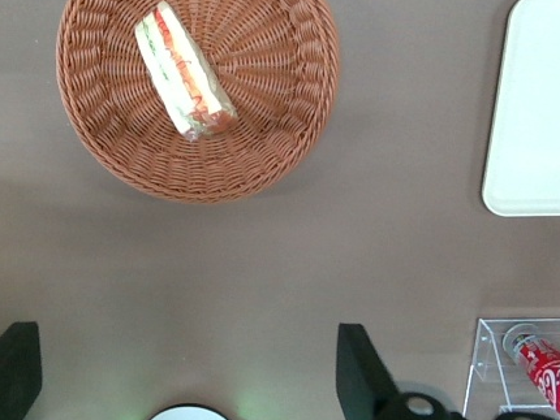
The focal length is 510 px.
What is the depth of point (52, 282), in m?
0.665
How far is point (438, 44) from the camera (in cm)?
56.4
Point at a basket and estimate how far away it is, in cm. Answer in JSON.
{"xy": [266, 20], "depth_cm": 54.9}
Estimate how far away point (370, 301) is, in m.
0.666
